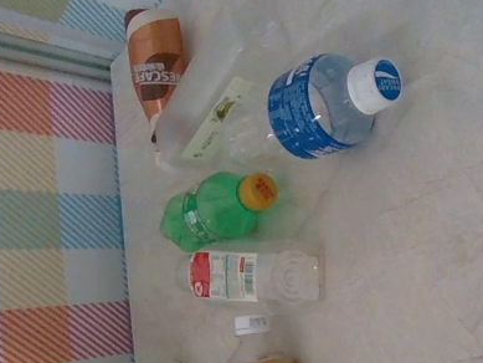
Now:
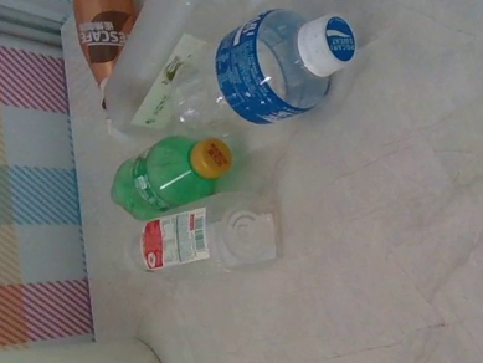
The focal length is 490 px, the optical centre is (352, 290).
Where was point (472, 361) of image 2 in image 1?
out of view
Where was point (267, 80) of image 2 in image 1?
[317, 117]
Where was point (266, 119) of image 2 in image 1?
[312, 154]
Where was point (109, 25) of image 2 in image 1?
[161, 66]
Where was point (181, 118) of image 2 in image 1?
[231, 154]
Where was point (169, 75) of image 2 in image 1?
[219, 113]
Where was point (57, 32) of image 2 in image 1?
[107, 69]
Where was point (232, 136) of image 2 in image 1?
[278, 169]
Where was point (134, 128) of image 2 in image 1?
[182, 161]
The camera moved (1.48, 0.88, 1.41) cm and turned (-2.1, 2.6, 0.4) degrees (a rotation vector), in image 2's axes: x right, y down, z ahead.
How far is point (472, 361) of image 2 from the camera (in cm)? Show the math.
Same point in image 1: out of view, so can't triangulate
Estimated depth ≈ 28.1 cm
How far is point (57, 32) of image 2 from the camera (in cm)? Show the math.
Same point in image 1: (107, 69)
Lens distortion: small
Corrected for the turn = (107, 69) rotated by (2.1, -2.6, -0.4) degrees = (72, 43)
Disparity in x = 72 − 57 = 15 px
Pixels from centre = 72 − 352 = -280 px
Depth = (focal length × move right − pixels from centre × move ahead) / disparity = (490 × 1.48 − (-280) × 1.41) / 15 = (725.2 − (-394.8)) / 15 = 1120 / 15 = 74.7 cm
